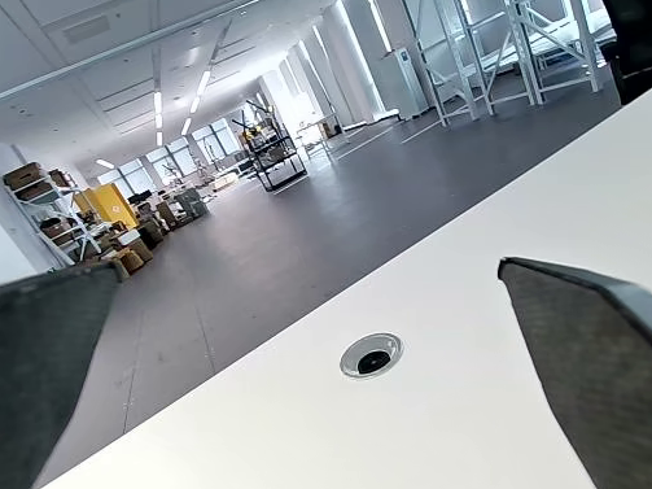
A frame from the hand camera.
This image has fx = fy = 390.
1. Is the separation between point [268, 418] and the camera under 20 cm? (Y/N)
N
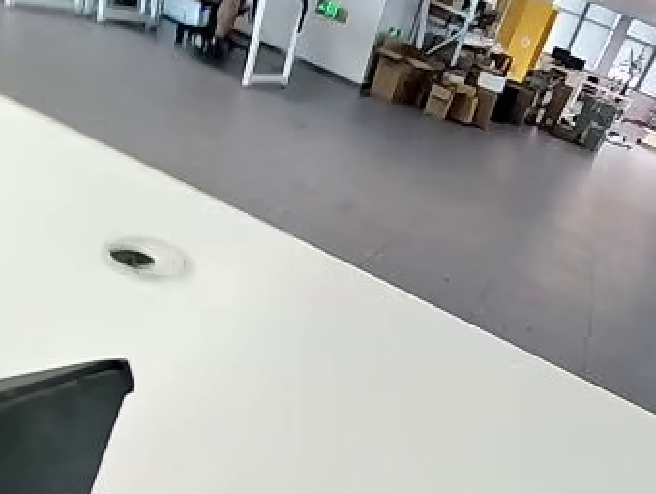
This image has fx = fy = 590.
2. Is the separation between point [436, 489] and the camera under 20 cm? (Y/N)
N
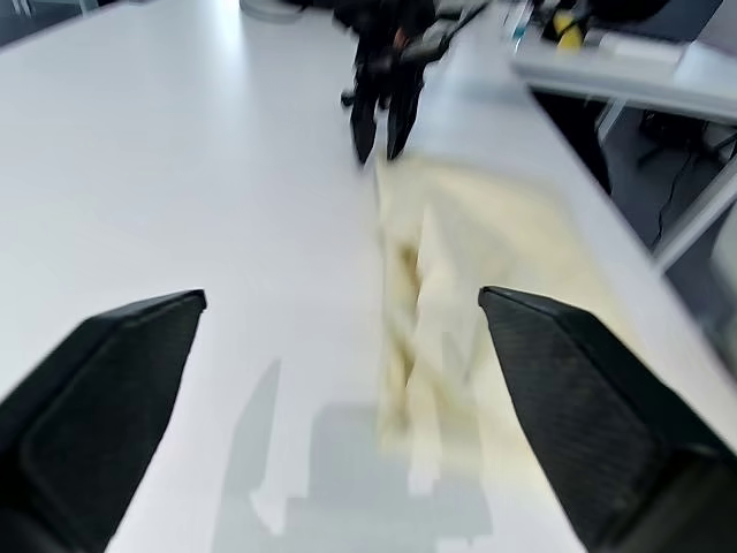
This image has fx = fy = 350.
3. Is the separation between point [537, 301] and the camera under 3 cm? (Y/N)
N
